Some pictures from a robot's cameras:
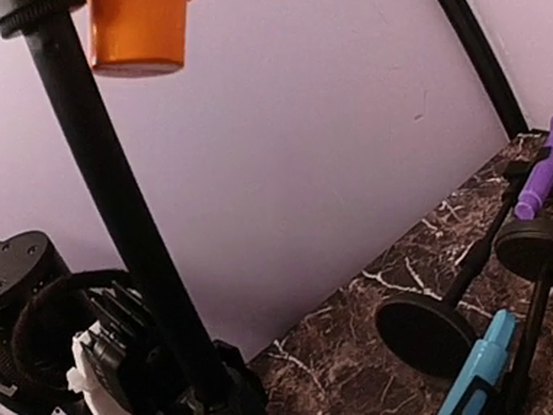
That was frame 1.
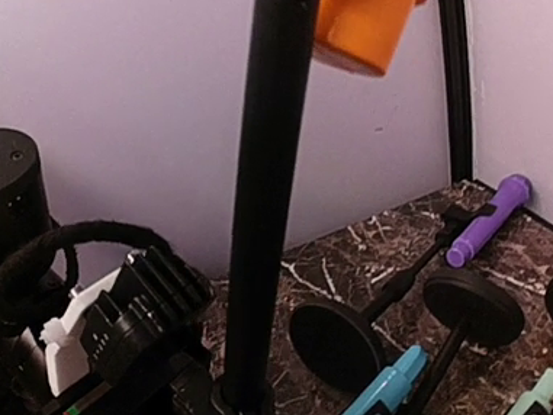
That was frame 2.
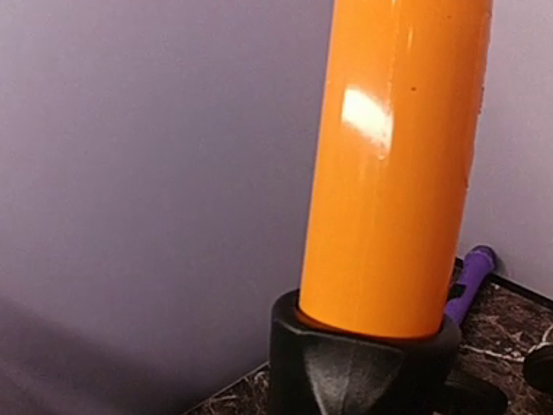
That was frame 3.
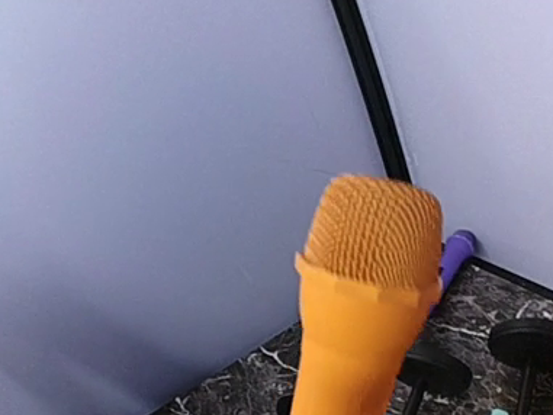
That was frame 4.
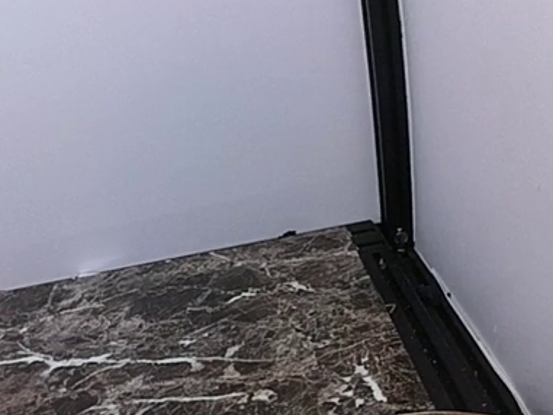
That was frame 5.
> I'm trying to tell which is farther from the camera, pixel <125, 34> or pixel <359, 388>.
pixel <125, 34>
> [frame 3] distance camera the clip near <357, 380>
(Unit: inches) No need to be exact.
3
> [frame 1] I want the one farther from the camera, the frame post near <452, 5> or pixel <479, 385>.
frame post near <452, 5>
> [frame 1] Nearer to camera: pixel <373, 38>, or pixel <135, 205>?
pixel <135, 205>
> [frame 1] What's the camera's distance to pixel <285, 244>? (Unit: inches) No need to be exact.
28
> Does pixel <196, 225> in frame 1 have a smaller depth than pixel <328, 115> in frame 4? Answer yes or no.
yes
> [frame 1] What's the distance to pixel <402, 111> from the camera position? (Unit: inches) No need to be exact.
29
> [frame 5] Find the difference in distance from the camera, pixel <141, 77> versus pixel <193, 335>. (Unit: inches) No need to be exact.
3
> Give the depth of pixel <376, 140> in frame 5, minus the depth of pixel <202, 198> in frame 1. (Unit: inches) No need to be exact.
-6
